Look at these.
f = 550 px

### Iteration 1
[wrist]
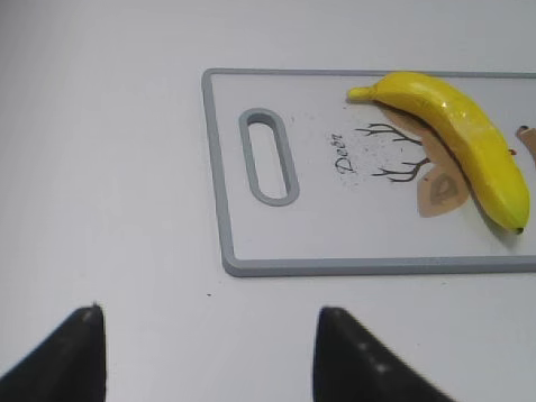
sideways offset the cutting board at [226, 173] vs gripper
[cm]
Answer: Right: 1.7 cm

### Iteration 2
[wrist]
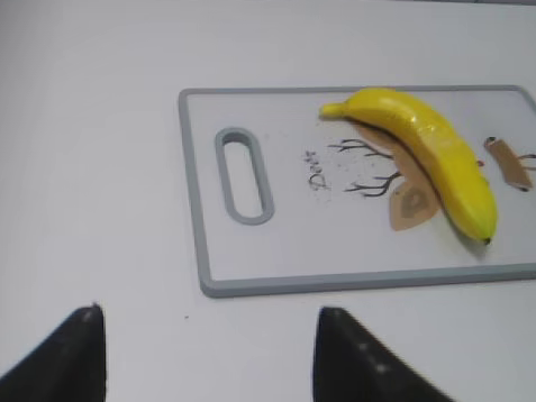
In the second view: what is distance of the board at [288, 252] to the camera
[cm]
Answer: 42.1 cm
